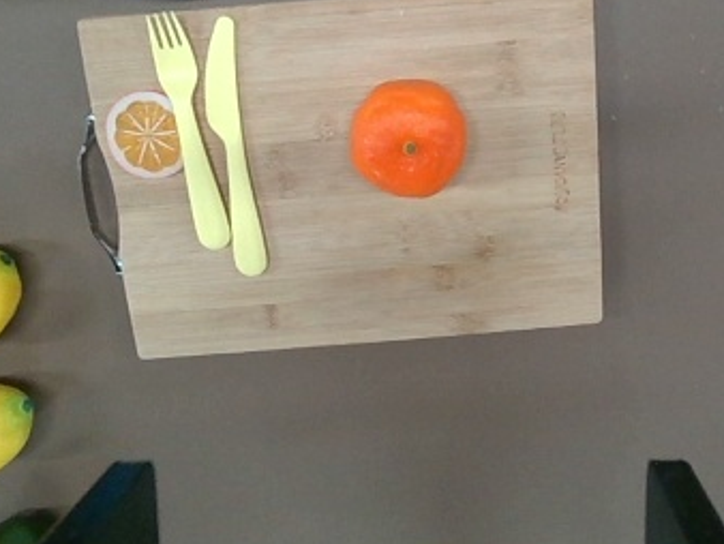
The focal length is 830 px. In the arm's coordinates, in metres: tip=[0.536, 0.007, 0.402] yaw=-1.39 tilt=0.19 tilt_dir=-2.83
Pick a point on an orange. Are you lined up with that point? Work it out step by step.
Orange: at (410, 133)
Spot straight below the gripper: (423, 113)
Offset right in the image ≈ -0.008 m
Offset up in the image ≈ -0.011 m
Image right, in the arm's axes = (cos(yaw), sin(yaw)) = (cos(-1.39), sin(-1.39)) = (0.180, -0.984)
Image up, in the arm's axes = (-sin(yaw), cos(yaw)) = (0.984, 0.180)
Move = offset right × image right + offset up × image up = -0.008 × (0.180, -0.984) + (-0.011) × (0.984, 0.180) = (-0.012, 0.006) m
New position = tip + move = (0.536, 0.007) + (-0.012, 0.006) = (0.524, 0.013) m
Length of the move = √((-0.012)² + 0.006²) = 0.013 m
Lined up (within 0.02 m)? 0.013 < 0.02, so yes
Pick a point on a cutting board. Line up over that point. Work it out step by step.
Cutting board: at (495, 253)
Spot straight below the gripper: (423, 113)
Offset right in the image ≈ 0.047 m
Offset up in the image ≈ -0.111 m
Image right, in the arm's axes = (cos(yaw), sin(yaw)) = (cos(-1.39), sin(-1.39)) = (0.180, -0.984)
Image up, in the arm's axes = (-sin(yaw), cos(yaw)) = (0.984, 0.180)
Move = offset right × image right + offset up × image up = 0.047 × (0.180, -0.984) + (-0.111) × (0.984, 0.180) = (-0.101, -0.066) m
New position = tip + move = (0.536, 0.007) + (-0.101, -0.066) = (0.435, -0.059) m
Length of the move = √((-0.101)² + (-0.066)²) = 0.121 m
Lined up already (within 0.02 m)? 0.121 ≥ 0.02, so no
